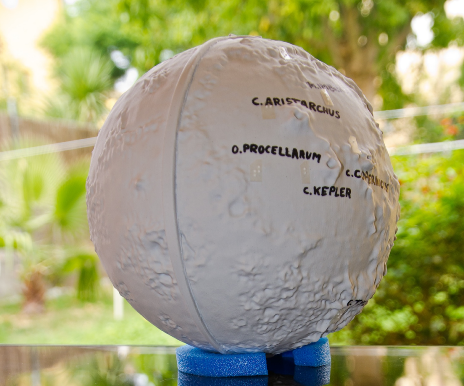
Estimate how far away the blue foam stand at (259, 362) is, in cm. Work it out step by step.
Edges: (177, 362), (330, 354)
Actual size ≈ 35.3 cm
Apparent size = √((330 − 177)² + (362 − 354)²) = 153 px
Focal length ≈ 460 px
Depth = focal length × actual size / apparent size = 460 × 35.3 / 153 = 106.1 cm
